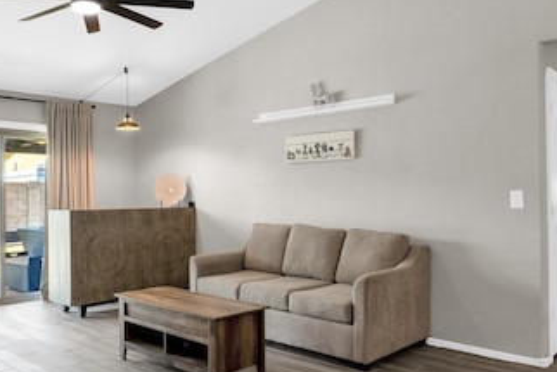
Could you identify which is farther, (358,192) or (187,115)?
(187,115)

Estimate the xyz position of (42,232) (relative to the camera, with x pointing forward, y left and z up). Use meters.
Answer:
(6.22, 2.99, -0.59)

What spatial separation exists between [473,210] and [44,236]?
4.86m

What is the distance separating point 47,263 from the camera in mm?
5904

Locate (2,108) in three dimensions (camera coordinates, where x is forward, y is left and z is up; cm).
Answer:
(590, 332, 94)

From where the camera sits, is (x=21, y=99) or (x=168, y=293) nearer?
(x=168, y=293)

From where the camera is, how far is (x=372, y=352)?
3894 millimetres

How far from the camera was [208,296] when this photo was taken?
4034 mm

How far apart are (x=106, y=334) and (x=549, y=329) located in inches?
144

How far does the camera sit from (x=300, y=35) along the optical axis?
5.49 metres

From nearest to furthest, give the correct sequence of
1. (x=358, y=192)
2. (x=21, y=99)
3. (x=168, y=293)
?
(x=168, y=293), (x=358, y=192), (x=21, y=99)

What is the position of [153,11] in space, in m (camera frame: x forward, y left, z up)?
(4.92, 1.22, 1.68)

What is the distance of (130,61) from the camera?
233 inches

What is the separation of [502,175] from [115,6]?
316 centimetres

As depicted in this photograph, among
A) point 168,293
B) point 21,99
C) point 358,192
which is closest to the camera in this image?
point 168,293

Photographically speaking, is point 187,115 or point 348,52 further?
point 187,115

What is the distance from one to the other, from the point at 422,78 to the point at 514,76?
71 cm

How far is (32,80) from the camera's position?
19.1ft

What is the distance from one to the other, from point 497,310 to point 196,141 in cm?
385

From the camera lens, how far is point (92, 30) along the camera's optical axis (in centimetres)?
373

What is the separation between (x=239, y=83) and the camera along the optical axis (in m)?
6.05

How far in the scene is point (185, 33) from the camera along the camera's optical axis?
547 centimetres

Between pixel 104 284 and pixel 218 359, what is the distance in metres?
2.76
